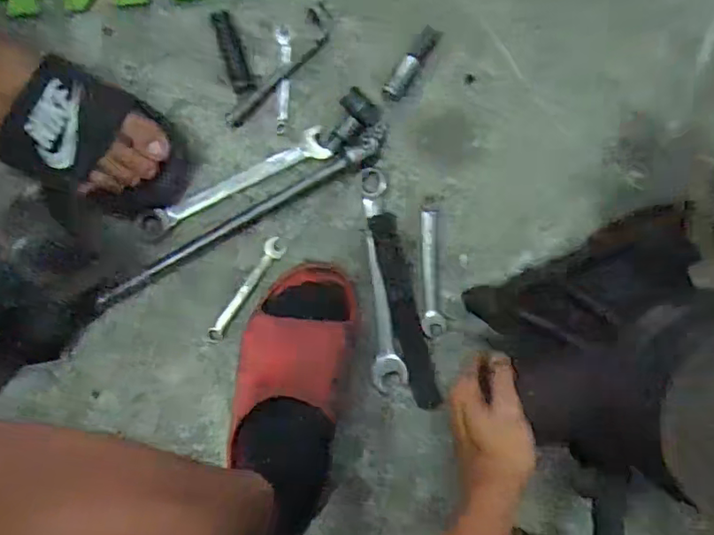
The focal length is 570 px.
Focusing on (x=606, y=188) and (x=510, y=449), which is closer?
(x=510, y=449)

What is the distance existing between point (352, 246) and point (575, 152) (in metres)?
0.247

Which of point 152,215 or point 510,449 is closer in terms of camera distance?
point 510,449

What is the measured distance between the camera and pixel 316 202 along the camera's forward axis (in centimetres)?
58.2

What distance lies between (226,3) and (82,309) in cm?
34.5

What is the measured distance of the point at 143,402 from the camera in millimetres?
602

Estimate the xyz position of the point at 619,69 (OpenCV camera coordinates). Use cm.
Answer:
(26.9, -20.2, 59.4)

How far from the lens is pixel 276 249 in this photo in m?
0.587

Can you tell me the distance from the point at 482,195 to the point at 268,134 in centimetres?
22.8

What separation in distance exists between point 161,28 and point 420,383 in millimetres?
443

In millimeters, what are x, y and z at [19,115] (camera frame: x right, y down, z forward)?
(-296, -132, 503)

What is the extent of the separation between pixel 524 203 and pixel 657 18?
0.760ft

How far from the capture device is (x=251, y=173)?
589 millimetres

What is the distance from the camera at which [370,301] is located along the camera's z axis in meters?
0.582

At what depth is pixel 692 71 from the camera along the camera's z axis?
0.583 m

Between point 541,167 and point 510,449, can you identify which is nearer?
point 510,449

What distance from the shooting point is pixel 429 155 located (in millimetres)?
587

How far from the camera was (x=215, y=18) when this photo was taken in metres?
0.585

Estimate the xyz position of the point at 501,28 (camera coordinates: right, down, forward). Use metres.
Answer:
(0.144, -0.237, 0.581)

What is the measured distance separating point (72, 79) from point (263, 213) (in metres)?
0.207

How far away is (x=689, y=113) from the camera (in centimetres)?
58.3
